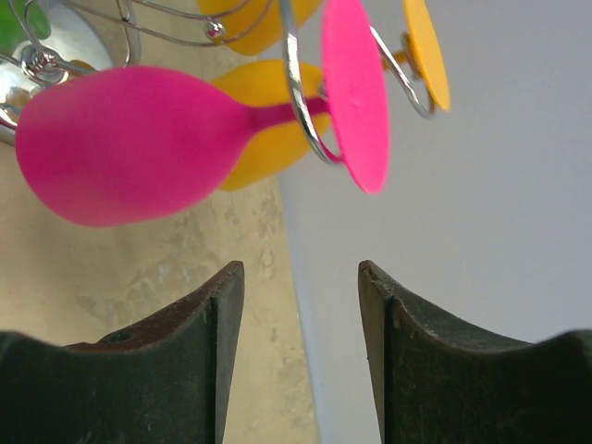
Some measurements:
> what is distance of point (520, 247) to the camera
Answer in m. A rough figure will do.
0.45 m
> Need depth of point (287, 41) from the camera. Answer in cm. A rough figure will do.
11 cm
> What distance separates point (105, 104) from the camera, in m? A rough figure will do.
0.15 m
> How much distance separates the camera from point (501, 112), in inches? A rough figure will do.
17 in
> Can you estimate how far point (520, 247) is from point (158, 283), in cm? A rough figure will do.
45 cm
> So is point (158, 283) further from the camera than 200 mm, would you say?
yep
